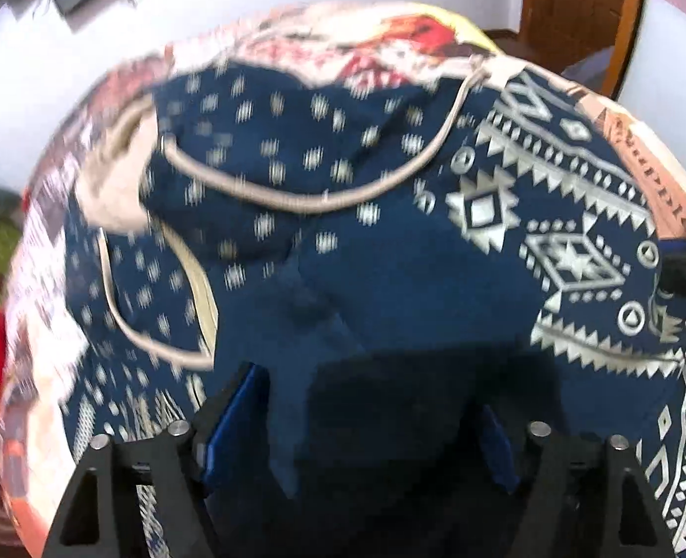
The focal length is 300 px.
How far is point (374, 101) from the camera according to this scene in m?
0.159

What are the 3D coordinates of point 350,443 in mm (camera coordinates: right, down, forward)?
(2, 66, 110)

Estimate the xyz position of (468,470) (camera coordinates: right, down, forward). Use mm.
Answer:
(45, 70, 88)

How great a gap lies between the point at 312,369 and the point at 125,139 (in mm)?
275

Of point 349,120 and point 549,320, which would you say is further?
point 349,120

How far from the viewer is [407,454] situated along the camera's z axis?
9.9cm

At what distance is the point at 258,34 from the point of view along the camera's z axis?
0.319 metres

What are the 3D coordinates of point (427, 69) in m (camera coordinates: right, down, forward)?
(0.063, -0.164, 0.187)

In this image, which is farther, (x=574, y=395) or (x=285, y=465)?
(x=285, y=465)

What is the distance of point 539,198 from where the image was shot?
0.415 ft

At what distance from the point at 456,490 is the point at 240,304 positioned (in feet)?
0.444

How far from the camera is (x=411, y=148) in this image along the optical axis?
15.7 centimetres

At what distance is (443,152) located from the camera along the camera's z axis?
153 mm

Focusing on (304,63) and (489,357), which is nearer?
(489,357)

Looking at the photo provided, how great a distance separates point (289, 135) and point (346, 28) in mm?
248

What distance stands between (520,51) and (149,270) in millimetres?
2150

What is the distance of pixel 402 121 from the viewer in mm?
158

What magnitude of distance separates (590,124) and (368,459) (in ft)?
0.709

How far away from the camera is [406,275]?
13.3 centimetres

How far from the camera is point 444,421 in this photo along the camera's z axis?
10.0cm

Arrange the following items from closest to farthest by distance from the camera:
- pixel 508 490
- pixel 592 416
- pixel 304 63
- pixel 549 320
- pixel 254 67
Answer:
pixel 508 490 → pixel 592 416 → pixel 549 320 → pixel 254 67 → pixel 304 63

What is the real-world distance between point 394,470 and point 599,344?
9.8 centimetres

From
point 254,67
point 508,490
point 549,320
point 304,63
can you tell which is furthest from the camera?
point 304,63
